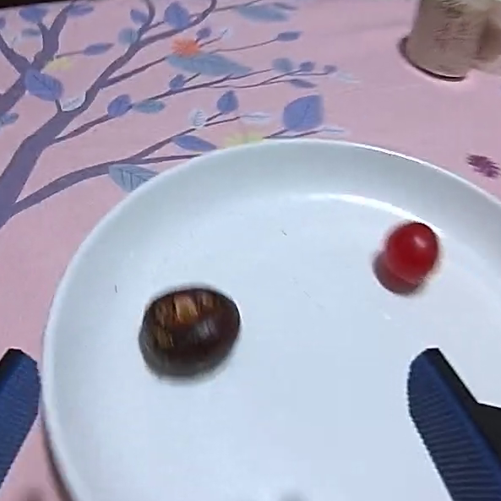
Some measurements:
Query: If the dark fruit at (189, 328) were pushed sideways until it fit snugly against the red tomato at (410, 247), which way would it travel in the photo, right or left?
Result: Right.
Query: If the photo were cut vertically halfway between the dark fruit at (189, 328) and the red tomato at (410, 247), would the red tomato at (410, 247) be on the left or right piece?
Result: Right.
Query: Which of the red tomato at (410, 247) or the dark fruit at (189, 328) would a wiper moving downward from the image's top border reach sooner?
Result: The red tomato.
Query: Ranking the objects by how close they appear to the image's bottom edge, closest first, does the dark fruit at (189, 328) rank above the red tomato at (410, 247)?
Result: Yes.
